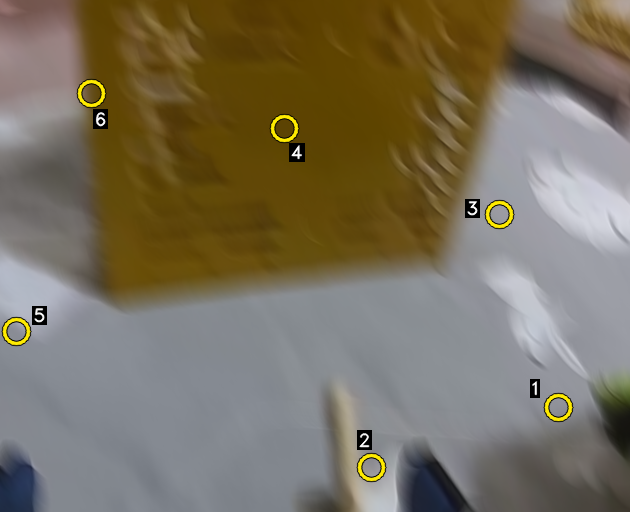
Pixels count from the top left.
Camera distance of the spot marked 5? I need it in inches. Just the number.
6.3
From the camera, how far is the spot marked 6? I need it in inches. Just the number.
5.3
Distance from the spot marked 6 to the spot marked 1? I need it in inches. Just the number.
7.8
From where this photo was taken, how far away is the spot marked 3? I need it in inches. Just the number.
11.0
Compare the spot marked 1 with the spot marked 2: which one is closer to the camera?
spot marked 2
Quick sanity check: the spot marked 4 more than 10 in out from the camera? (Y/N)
N
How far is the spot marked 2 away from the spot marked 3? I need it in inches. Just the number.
7.1
